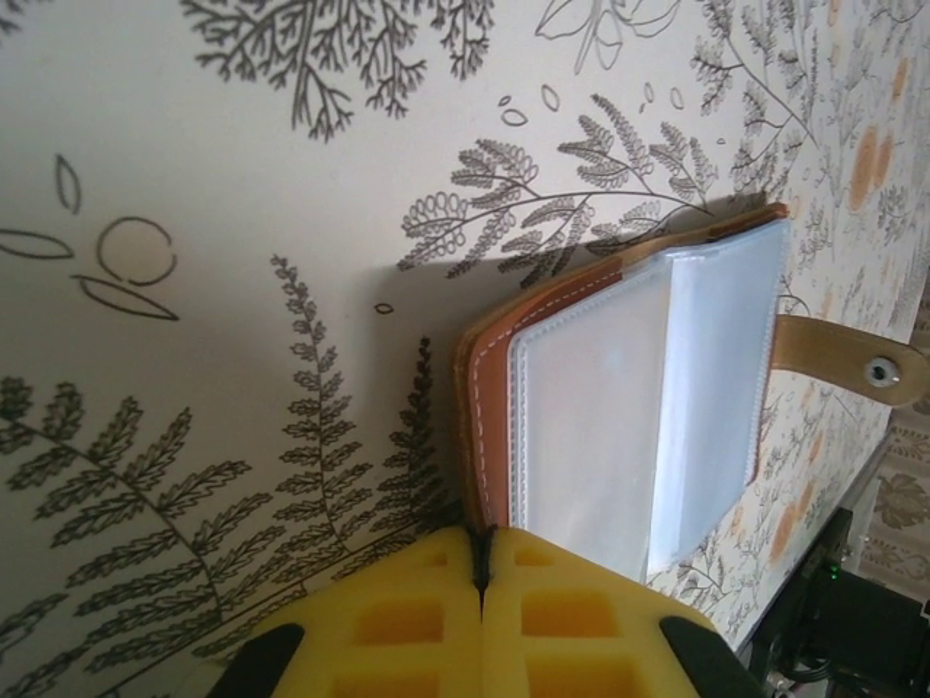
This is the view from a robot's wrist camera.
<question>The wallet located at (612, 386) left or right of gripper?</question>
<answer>right</answer>
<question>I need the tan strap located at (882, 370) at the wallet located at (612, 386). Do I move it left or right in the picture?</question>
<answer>left</answer>
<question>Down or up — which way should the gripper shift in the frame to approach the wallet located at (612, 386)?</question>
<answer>up</answer>
